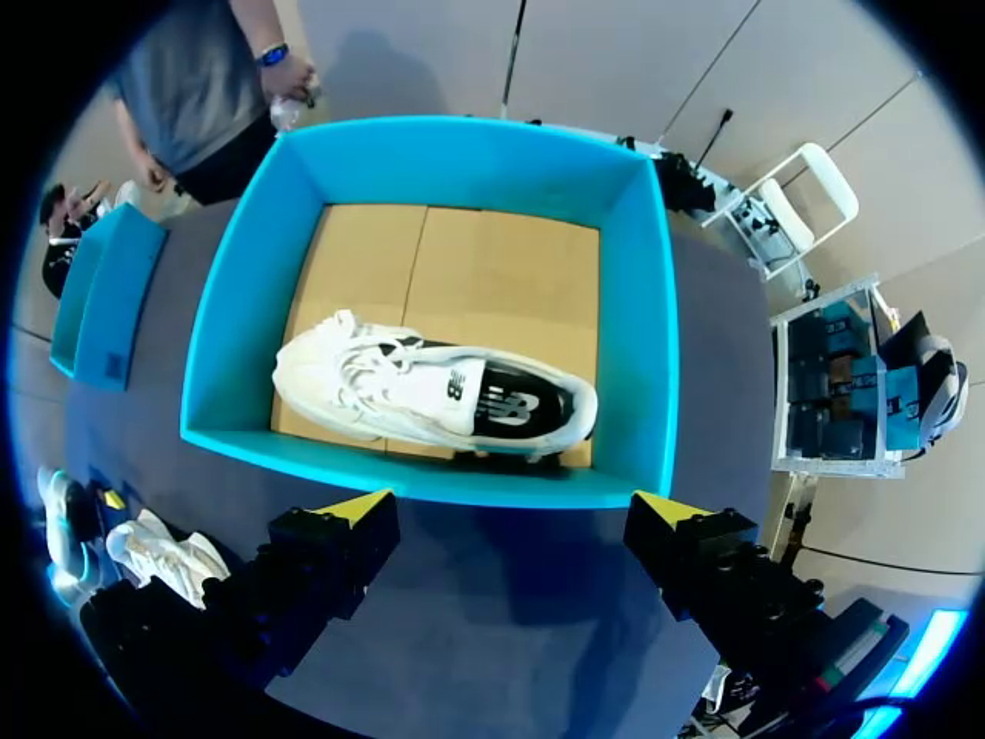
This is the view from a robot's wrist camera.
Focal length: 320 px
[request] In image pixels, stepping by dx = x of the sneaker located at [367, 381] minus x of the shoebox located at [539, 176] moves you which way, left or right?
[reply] left
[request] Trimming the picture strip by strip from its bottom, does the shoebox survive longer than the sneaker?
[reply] yes
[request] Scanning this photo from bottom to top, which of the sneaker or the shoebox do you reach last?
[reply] the shoebox
